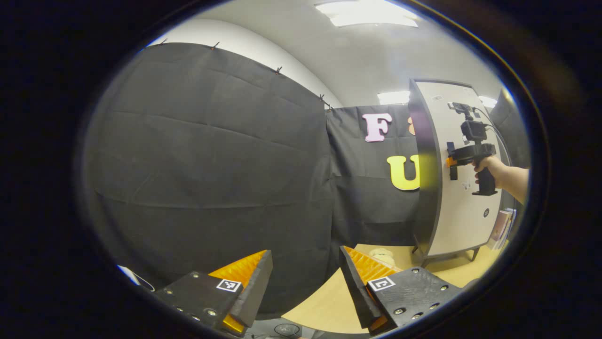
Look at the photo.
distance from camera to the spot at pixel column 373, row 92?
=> From the viewpoint of this photo, the spot at pixel column 373, row 92 is 251.0 cm away.
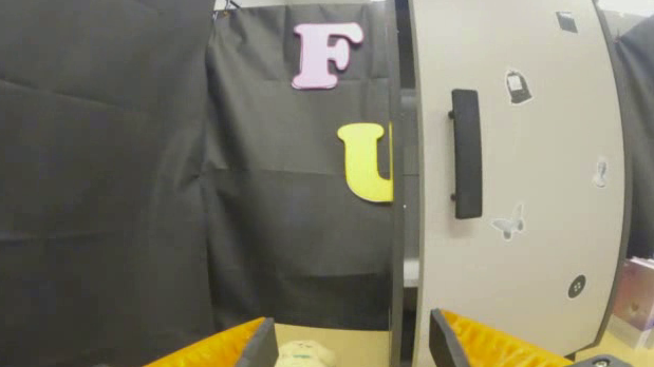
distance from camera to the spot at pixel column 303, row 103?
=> From the viewpoint of this photo, the spot at pixel column 303, row 103 is 129.0 cm away.
